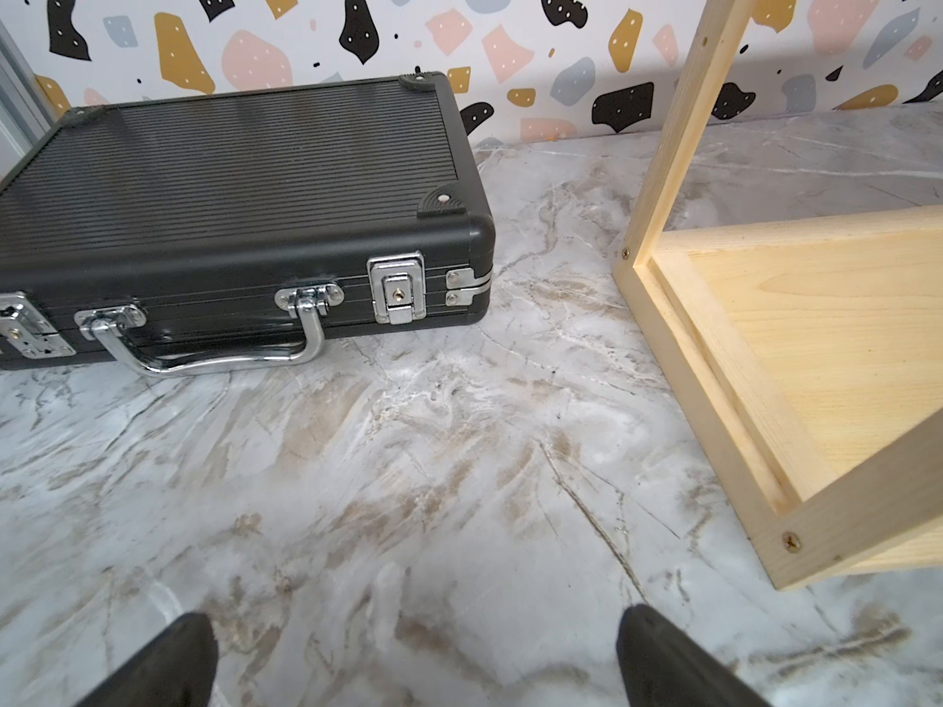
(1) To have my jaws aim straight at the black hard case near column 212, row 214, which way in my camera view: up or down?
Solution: up
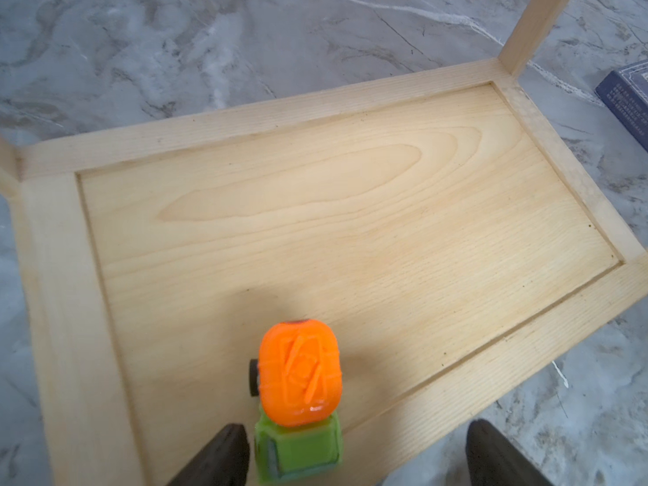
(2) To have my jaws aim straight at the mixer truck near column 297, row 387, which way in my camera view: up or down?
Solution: up
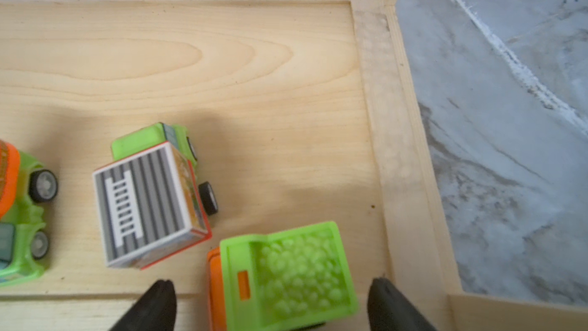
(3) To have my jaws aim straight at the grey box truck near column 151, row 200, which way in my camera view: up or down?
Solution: up
